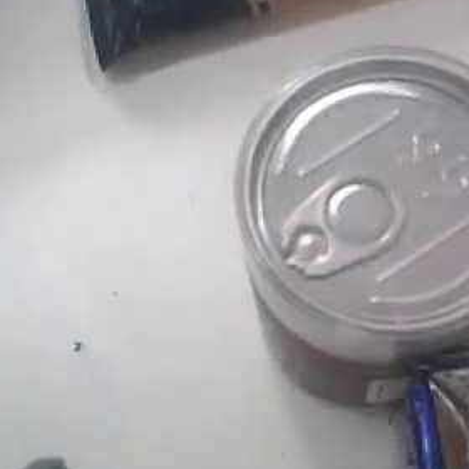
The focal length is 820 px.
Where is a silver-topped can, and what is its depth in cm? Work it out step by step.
Pixel: (391, 173)
Opposite edges: (297, 79), (468, 341)
Apparent size = √((468 - 297)² + (341 - 79)²) = 313 px
Real size ≈ 7.5 cm
Distance = focal length × real size / apparent size = 820 × 7.5 / 313 = 19.6 cm
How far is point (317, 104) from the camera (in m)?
0.201
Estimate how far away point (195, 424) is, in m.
0.297
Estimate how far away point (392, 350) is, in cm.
19.5
